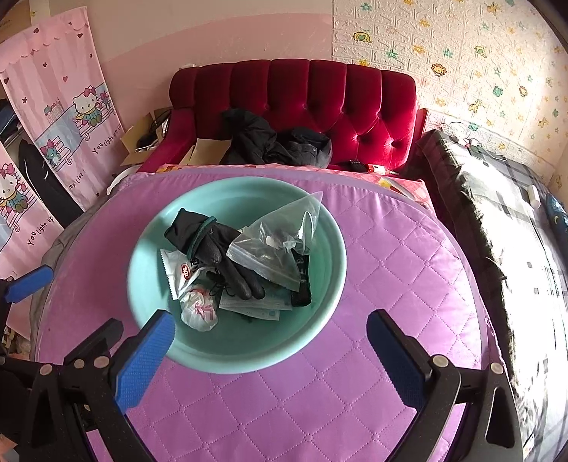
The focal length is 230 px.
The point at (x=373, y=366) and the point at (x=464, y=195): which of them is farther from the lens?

I'd go with the point at (x=464, y=195).

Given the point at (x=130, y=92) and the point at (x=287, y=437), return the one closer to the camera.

Should be the point at (x=287, y=437).

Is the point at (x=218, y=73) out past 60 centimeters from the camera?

Yes

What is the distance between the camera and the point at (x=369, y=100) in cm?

About 90.9 centimeters.

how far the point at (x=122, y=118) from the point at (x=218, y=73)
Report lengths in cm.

I'd say 85.8 centimeters.

